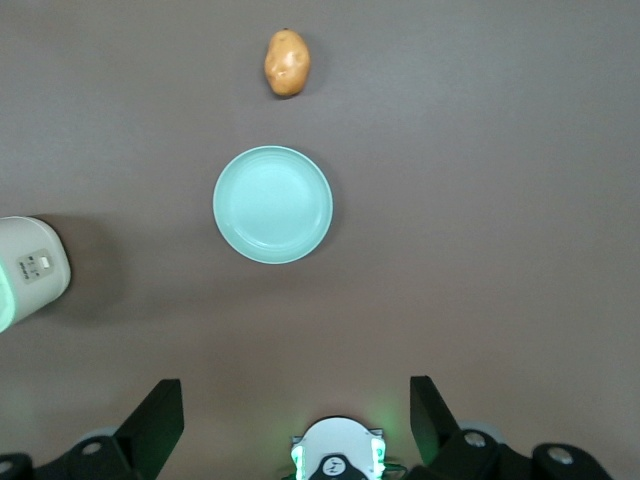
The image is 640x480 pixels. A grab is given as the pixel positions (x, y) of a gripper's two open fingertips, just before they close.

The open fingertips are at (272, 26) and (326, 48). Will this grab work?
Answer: No

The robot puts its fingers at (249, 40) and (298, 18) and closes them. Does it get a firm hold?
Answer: No

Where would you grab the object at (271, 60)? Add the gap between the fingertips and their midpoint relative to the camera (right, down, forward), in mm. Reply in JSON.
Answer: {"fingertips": [[261, 57], [315, 74]], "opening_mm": 86, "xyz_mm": [-55, -268, 586]}

